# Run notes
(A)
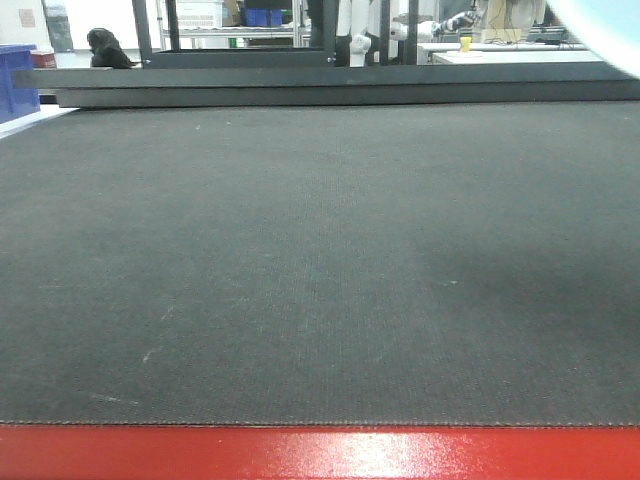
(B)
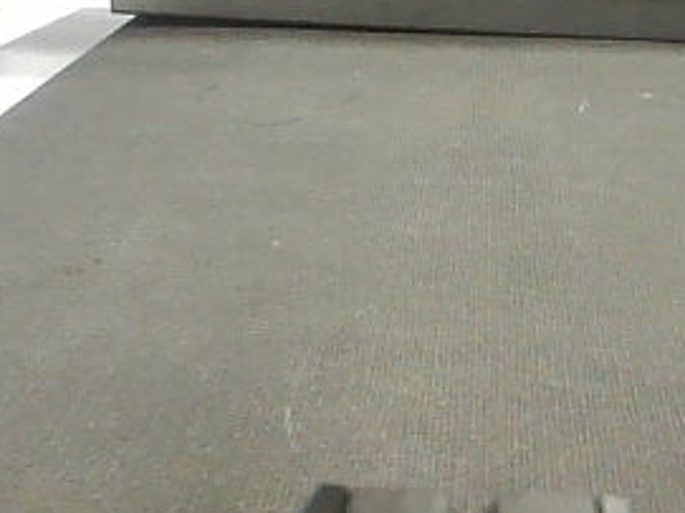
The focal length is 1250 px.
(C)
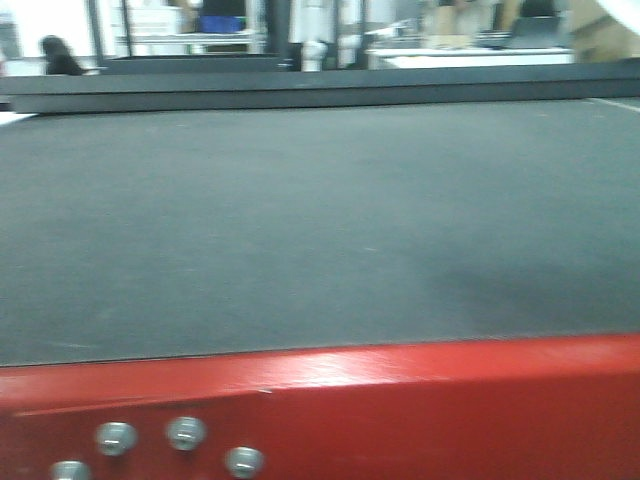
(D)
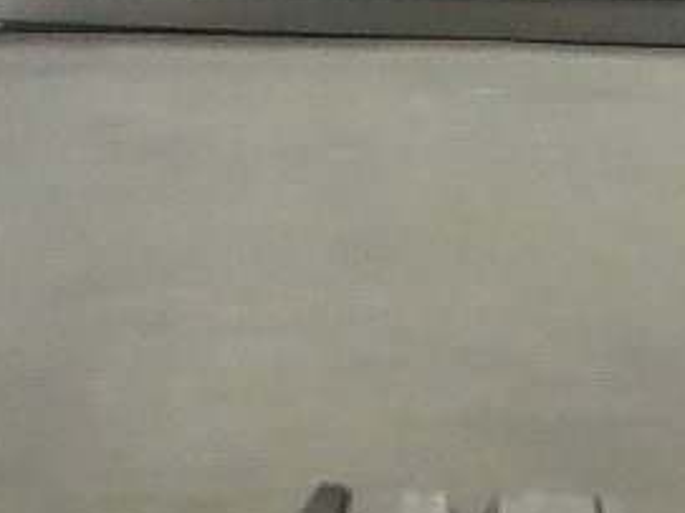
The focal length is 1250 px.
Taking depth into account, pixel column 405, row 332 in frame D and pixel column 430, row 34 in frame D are 57.6 centimetres apart.
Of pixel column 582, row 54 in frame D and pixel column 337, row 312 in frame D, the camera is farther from pixel column 582, row 54 in frame D.
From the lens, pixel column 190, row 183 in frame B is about 67.1 centimetres away.
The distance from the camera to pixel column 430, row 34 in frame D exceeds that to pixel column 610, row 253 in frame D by 44.1 centimetres.
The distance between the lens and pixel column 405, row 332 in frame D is 52.4 centimetres.
